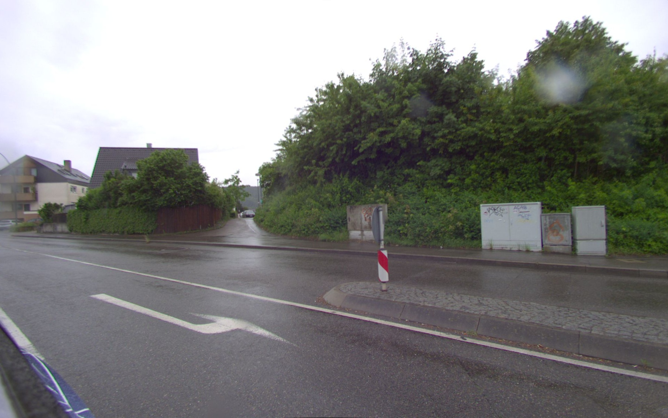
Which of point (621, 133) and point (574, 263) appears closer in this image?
point (574, 263)

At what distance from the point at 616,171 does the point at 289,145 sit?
16679 mm

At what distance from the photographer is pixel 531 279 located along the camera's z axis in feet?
36.5

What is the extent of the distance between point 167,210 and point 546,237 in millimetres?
21043

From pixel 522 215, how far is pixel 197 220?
1954 cm

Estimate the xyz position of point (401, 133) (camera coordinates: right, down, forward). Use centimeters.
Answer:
(325, -322, 1551)

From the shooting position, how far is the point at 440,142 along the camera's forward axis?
602 inches

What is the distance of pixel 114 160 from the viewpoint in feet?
124

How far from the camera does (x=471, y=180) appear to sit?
589 inches

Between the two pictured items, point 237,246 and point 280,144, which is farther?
point 280,144

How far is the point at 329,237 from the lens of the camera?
1598 centimetres

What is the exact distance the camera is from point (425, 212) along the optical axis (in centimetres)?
1412

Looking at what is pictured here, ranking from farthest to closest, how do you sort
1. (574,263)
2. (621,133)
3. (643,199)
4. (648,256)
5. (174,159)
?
(174,159), (621,133), (643,199), (648,256), (574,263)

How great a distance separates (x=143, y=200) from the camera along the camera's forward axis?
71.8ft

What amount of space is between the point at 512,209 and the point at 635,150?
6552 mm

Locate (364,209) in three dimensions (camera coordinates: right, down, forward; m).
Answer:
(1.58, 0.06, 15.23)

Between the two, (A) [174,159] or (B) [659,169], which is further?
(A) [174,159]

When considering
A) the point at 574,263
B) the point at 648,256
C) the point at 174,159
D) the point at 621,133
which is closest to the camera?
the point at 574,263

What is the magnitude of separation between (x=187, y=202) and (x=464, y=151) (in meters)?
17.4

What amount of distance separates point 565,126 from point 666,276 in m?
6.96

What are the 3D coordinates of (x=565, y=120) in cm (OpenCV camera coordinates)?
(865, -310, 1270)

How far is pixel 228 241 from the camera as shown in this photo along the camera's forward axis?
1700 centimetres

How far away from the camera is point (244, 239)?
1832cm
